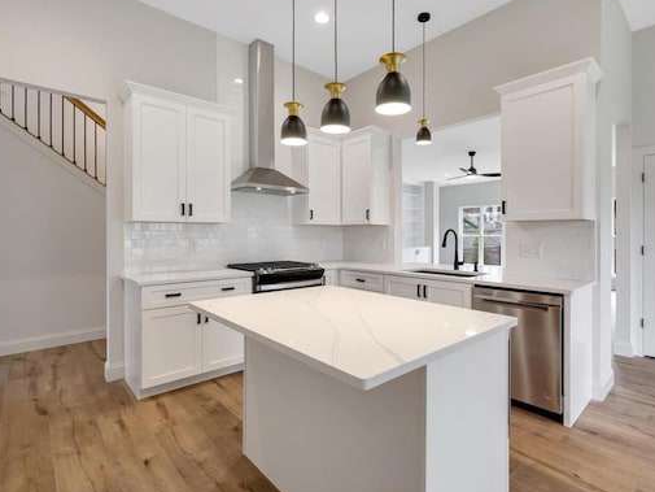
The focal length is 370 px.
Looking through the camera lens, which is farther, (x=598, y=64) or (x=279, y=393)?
(x=598, y=64)

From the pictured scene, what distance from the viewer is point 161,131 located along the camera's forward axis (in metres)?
3.15

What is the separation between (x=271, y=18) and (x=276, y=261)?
8.07 ft

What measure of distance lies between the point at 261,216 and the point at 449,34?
2.72 meters

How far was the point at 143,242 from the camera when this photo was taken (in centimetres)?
336

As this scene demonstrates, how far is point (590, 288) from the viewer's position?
8.72 ft

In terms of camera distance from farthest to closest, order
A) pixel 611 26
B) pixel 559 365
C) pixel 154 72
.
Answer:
pixel 154 72
pixel 611 26
pixel 559 365

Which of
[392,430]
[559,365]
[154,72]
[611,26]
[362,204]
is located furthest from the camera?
[362,204]

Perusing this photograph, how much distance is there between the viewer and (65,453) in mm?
2217

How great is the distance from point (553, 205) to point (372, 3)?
2327 mm

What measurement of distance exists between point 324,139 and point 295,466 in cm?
342

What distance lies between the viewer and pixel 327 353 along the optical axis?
3.84ft

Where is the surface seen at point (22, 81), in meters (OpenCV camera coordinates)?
(-2.27, -1.23, 2.79)

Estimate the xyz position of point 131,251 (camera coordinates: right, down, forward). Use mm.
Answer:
(-1713, 41, 3296)

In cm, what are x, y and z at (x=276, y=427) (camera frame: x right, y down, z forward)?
(-24, 88, 183)

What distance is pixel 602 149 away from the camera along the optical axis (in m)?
2.72

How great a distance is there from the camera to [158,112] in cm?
312

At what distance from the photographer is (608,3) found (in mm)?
2767

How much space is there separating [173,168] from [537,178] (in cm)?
298

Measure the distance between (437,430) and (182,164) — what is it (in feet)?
9.62

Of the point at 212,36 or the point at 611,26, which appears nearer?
the point at 611,26

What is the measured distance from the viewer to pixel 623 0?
10.0 feet

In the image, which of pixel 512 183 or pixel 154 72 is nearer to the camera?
pixel 512 183
